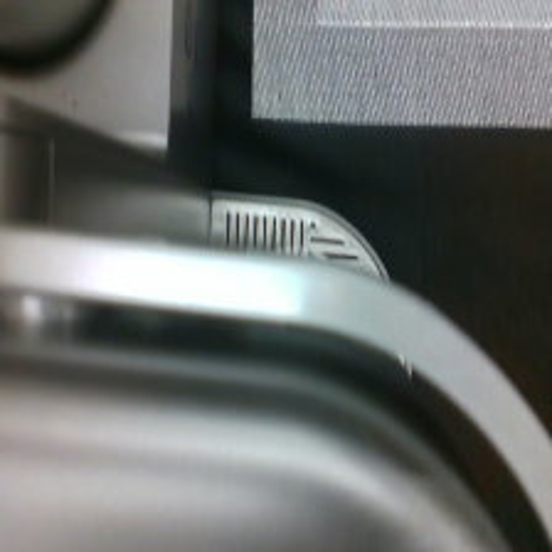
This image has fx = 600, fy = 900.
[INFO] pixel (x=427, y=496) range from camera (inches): 3.4
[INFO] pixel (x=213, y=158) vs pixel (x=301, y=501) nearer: pixel (x=301, y=501)
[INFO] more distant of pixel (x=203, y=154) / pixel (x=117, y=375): pixel (x=203, y=154)
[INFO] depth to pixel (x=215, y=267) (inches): 4.1
